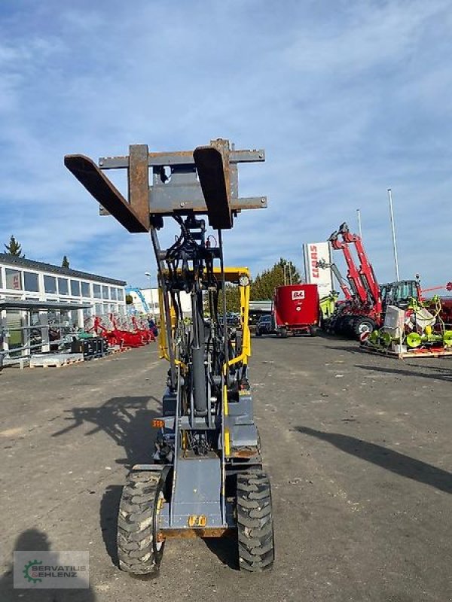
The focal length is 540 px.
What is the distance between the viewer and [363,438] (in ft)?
25.8

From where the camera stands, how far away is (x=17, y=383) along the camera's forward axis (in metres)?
17.1

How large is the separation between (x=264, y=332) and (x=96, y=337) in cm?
1730

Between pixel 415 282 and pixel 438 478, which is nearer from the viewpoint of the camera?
pixel 438 478

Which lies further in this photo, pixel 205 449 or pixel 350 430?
pixel 350 430

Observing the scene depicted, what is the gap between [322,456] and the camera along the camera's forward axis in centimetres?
706

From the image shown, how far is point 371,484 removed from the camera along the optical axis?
231 inches

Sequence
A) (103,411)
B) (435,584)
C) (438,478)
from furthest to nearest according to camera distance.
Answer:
(103,411), (438,478), (435,584)

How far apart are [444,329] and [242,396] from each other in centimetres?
1518

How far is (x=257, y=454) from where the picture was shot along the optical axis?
509 cm

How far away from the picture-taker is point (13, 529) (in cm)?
509

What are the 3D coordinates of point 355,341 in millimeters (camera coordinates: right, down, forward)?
(6517, 2021, 27062)

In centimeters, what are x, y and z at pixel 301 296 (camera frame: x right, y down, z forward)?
(430, -28, 3067)

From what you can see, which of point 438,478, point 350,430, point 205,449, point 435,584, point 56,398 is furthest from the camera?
point 56,398

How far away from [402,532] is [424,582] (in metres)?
0.86

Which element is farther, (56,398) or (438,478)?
(56,398)

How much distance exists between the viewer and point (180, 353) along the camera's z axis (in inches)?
206

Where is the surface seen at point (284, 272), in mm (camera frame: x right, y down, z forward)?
(7709, -3829, 71250)

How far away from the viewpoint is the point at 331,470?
253 inches

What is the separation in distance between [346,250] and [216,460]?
2297 centimetres

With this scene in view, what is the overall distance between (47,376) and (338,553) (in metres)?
16.2

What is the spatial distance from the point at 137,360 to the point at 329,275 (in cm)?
2732

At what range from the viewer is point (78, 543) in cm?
466
